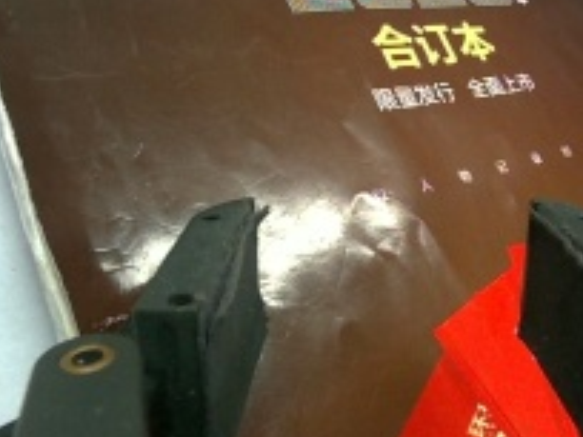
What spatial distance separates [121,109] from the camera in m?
0.12

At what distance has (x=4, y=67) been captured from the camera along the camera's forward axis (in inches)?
4.45

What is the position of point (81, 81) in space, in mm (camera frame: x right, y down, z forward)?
(-39, -26, 118)

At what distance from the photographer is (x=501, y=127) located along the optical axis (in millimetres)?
157

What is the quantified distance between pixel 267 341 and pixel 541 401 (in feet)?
0.20

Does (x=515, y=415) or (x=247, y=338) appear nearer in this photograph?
(x=247, y=338)

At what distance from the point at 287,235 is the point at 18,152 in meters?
0.05

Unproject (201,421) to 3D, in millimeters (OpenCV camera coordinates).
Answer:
(-10, 22, 70)

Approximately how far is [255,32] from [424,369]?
8.2 cm

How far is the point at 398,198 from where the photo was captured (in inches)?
5.32

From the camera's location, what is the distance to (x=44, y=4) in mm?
122

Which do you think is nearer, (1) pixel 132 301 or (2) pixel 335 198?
(1) pixel 132 301

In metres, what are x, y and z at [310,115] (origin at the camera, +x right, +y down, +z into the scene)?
(0.004, -0.023, 0.136)

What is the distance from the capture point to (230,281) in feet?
0.25

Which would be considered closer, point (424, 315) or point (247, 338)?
point (247, 338)

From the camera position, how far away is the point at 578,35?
18.8 centimetres

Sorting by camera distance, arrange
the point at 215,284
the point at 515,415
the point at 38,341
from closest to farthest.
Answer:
the point at 215,284 < the point at 38,341 < the point at 515,415

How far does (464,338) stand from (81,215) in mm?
78

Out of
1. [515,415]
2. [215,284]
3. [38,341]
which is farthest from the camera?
[515,415]

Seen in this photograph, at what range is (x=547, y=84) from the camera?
171mm

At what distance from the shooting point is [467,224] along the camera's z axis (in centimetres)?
13.9

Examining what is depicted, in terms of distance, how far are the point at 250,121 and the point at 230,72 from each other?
0.01m
